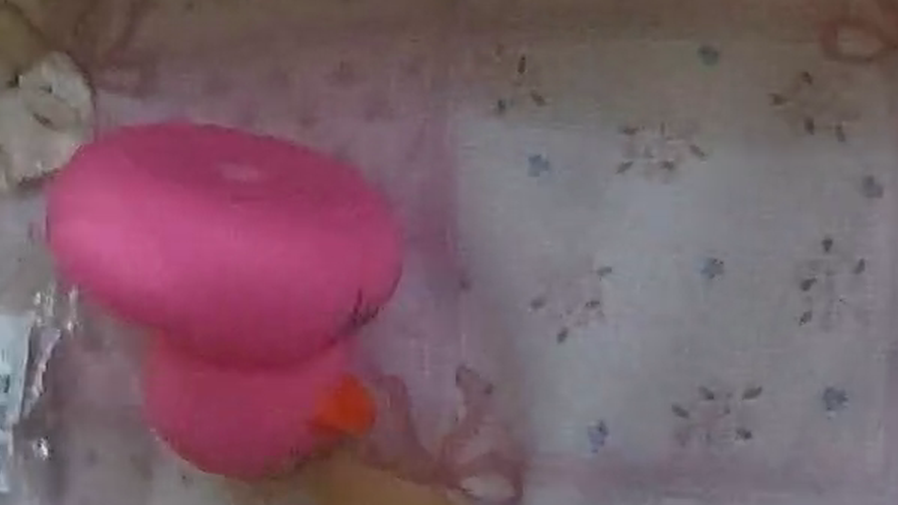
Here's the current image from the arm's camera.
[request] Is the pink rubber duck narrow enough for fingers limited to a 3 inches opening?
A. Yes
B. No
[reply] A.
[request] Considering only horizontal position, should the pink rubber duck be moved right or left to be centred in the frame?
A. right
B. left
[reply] A.
